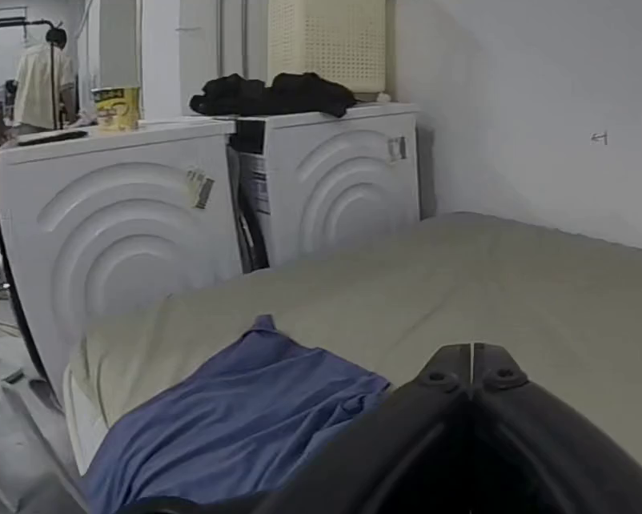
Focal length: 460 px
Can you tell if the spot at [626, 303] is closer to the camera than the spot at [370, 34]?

yes

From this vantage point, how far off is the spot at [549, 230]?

44.7 inches

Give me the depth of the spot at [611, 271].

33.0 inches

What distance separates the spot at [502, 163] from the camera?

52.5 inches

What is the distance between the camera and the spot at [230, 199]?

44.7 inches

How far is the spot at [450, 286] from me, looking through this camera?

35.3 inches

